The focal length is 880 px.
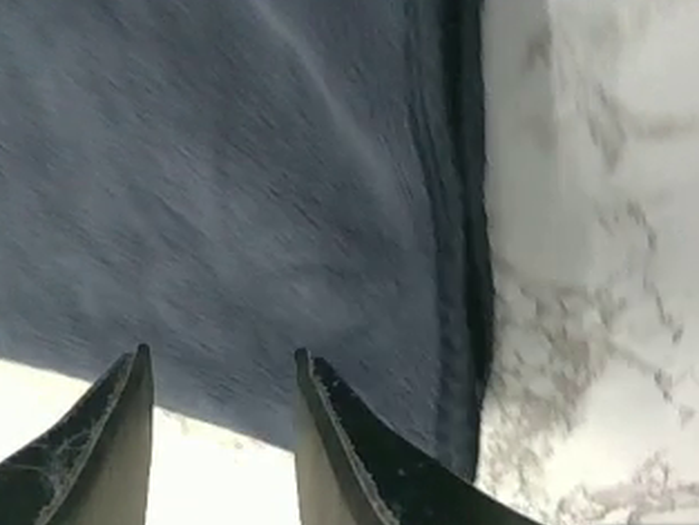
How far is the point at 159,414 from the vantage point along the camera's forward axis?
0.24 metres

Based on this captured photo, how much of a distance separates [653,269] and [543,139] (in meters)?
0.03

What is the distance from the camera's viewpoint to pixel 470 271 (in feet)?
0.57

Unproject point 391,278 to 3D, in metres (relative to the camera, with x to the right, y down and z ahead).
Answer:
(0.008, 0.003, 0.178)

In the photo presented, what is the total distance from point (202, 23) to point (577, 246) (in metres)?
0.09

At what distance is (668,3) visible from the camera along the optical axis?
0.473 ft

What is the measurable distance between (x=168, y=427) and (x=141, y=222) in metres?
0.07

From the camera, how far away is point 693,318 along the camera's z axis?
0.527 feet

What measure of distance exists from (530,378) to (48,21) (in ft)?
0.44

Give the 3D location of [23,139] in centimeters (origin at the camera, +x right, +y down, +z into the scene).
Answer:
(-8.3, -3.1, 21.3)

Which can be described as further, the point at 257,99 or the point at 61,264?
the point at 61,264

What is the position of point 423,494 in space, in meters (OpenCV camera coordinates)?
(0.007, 0.023, 0.090)

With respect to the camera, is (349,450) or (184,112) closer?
(349,450)

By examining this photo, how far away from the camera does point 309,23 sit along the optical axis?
0.16m

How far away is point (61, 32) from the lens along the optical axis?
0.20 m

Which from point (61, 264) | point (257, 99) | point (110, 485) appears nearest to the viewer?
point (110, 485)

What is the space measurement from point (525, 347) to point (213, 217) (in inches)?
2.82

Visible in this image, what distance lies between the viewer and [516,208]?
0.554 feet

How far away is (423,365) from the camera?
18.3cm

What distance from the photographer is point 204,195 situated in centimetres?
19.3

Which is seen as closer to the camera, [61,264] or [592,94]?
[592,94]

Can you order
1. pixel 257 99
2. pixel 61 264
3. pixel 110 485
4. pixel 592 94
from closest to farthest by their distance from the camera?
pixel 110 485 < pixel 592 94 < pixel 257 99 < pixel 61 264
